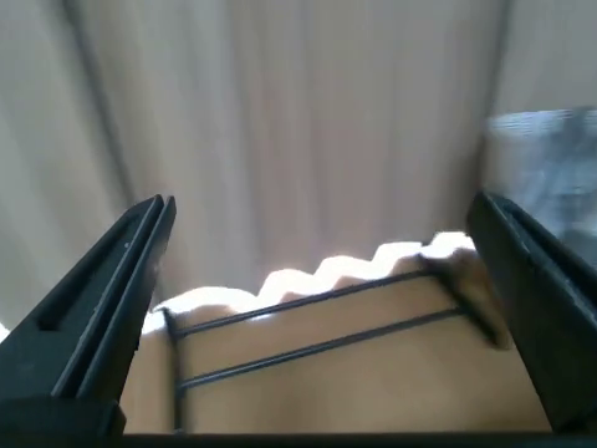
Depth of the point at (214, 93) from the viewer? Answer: 797 millimetres
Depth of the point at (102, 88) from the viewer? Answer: 799 millimetres
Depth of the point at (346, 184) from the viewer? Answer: 1090 millimetres
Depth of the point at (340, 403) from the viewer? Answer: 878 millimetres
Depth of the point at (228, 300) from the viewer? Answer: 1159 millimetres
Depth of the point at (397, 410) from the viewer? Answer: 857 millimetres
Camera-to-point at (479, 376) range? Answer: 907 millimetres
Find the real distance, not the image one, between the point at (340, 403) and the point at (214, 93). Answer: 697 millimetres
